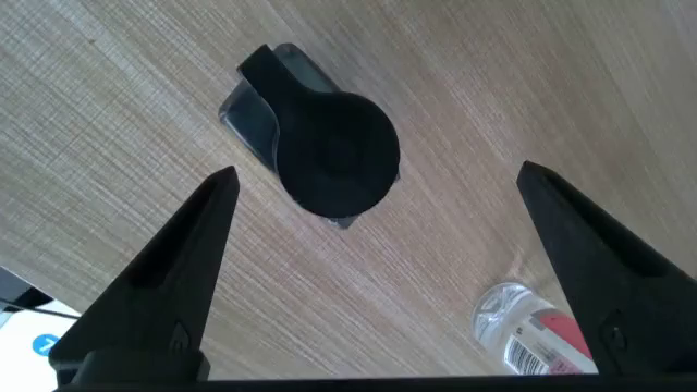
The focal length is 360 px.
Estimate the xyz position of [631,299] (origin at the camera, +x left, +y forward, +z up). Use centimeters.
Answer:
(-5.6, 7.2, -2.1)

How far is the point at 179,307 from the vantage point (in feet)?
0.256

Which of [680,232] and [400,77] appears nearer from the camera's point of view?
[400,77]

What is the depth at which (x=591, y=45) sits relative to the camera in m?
0.258

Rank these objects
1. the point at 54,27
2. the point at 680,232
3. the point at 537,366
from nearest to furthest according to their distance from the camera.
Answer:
the point at 54,27 < the point at 537,366 < the point at 680,232

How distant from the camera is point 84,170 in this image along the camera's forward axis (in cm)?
19.4

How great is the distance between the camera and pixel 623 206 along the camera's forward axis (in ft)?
0.978

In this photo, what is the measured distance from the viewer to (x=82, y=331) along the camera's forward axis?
0.065m

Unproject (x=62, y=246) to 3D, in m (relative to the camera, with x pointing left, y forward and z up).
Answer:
(0.161, 0.199, -0.029)

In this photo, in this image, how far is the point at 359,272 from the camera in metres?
0.250

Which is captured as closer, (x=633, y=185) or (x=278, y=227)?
(x=278, y=227)

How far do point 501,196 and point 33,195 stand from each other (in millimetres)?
292

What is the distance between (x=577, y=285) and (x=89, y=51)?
9.18 inches

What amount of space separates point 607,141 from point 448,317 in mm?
185

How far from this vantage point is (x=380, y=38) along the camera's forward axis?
21.9cm

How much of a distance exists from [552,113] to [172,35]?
10.02 inches

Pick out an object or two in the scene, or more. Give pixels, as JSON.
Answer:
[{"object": "clear bottle", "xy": [532, 333]}]

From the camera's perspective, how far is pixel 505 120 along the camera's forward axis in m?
0.253
